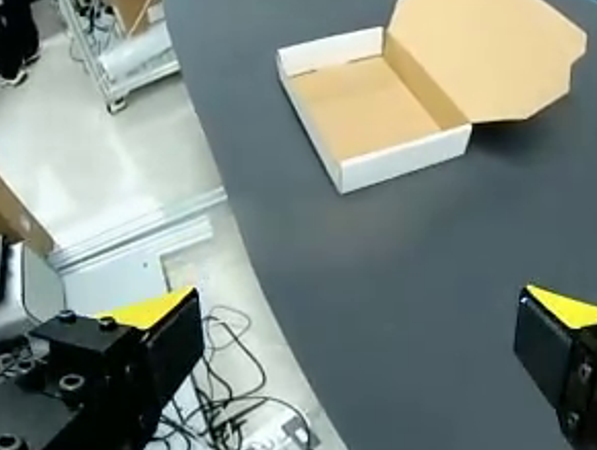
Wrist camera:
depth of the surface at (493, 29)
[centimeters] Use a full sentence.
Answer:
The z-distance from the camera to the surface at (493, 29) is 42.1 cm.
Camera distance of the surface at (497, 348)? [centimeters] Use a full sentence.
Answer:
In camera coordinates, the surface at (497, 348) has a depth of 30.7 cm.
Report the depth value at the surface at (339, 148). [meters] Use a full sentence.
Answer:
The surface at (339, 148) lies at roughly 0.439 m from the camera.
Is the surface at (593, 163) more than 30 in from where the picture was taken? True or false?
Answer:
False
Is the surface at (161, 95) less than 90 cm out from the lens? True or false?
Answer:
False
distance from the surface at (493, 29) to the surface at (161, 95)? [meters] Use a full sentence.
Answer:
The surface at (161, 95) lies at a distance from the surface at (493, 29) of about 1.567 m.
